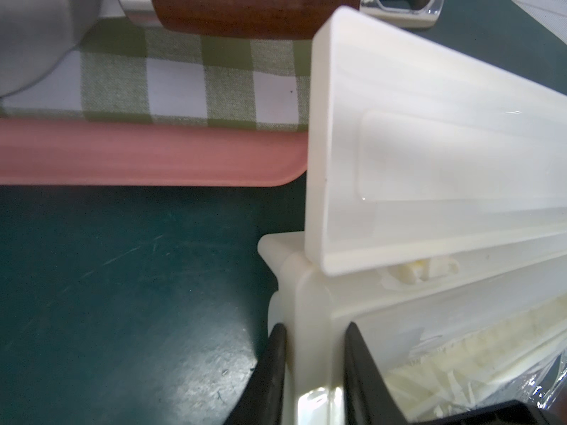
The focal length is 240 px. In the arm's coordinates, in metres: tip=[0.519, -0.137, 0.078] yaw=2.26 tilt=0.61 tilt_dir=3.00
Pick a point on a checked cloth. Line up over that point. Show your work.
Checked cloth: pixel (162, 84)
Spot straight below the gripper: (315, 342)
Error right in the picture ≈ -0.052 m
Error up in the picture ≈ 0.102 m
Picture right, in the arm's axes = (cos(yaw), sin(yaw)) = (cos(2.26), sin(2.26)) = (-0.636, 0.772)
Picture up, in the arm's axes = (-sin(yaw), cos(yaw)) = (-0.772, -0.636)
Move = error right × picture right + error up × picture up = -0.052 × (-0.636, 0.772) + 0.102 × (-0.772, -0.636) = (-0.046, -0.105) m
Goal = tip + move = (0.519, -0.137) + (-0.046, -0.105) = (0.473, -0.242) m
Length of the move = √((-0.046)² + (-0.105)²) = 0.115 m
Lined up already (within 0.02 m)? 0.115 ≥ 0.02, so no
